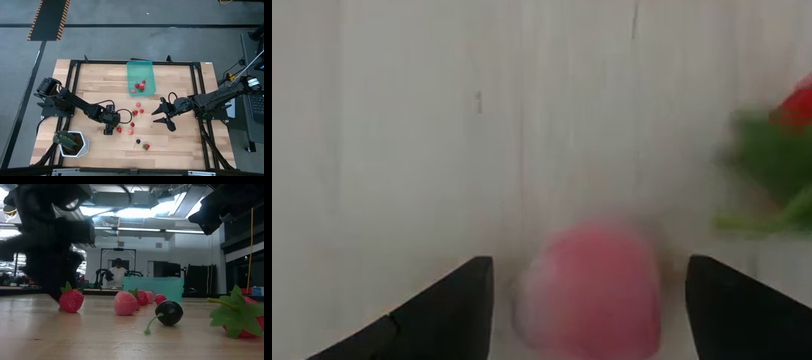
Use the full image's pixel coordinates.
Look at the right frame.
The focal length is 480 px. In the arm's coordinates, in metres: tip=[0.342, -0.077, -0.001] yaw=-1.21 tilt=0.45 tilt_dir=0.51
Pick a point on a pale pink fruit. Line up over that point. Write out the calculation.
Pale pink fruit: at (592, 314)
Going straight down, the gripper lands at: (578, 279)
Error right in the picture ≈ 0.002 m
Error up in the picture ≈ -0.005 m
Picture right, in the arm's axes = (cos(yaw), sin(yaw)) = (cos(-1.21), sin(-1.21)) = (0.353, -0.936)
Picture up, in the arm's axes = (-sin(yaw), cos(yaw)) = (0.936, 0.353)
Move = error right · picture right + error up · picture up = 0.002 · (0.353, -0.936) + (-0.005) · (0.936, 0.353) = (-0.004, -0.004) m
Target = tip + move = (0.342, -0.077) + (-0.004, -0.004) = (0.338, -0.081) m
Distance to move = √((-0.004)² + (-0.004)²) = 0.006 m
Lined up before moving (within 0.02 m)? 0.006 < 0.02, so yes
